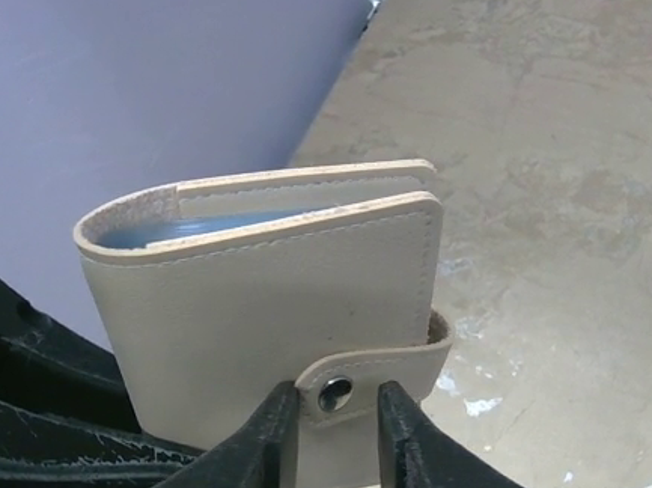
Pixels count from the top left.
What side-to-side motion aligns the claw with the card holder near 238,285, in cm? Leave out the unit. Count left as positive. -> 2.0
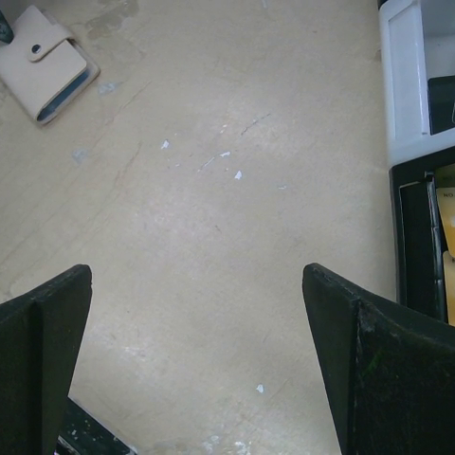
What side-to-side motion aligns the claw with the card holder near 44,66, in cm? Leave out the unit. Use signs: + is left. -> 14.5
